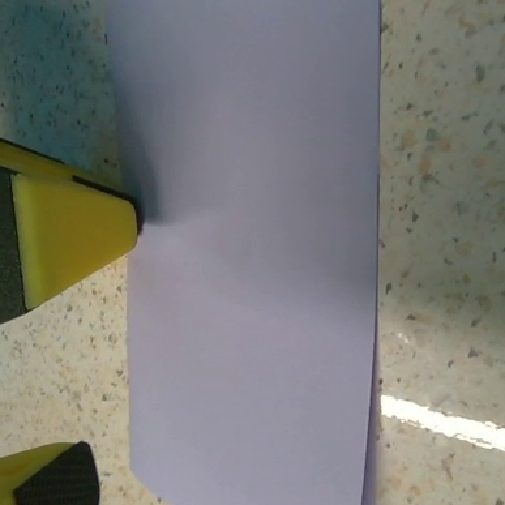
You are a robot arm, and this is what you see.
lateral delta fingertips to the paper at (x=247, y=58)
My estimate is 1.9 cm to the left.

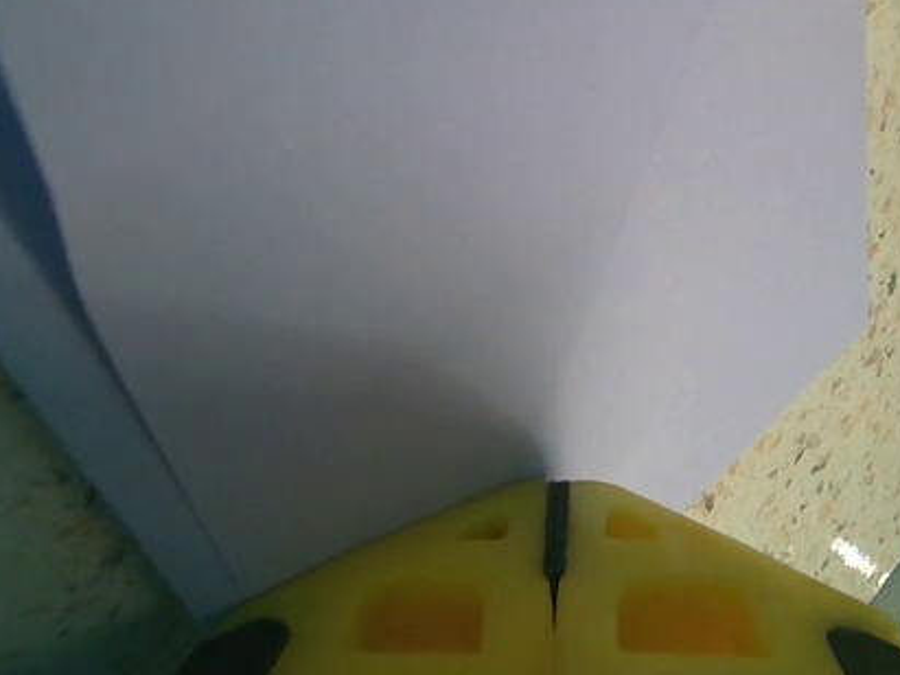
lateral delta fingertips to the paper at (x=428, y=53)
My estimate is 1.0 cm to the left.

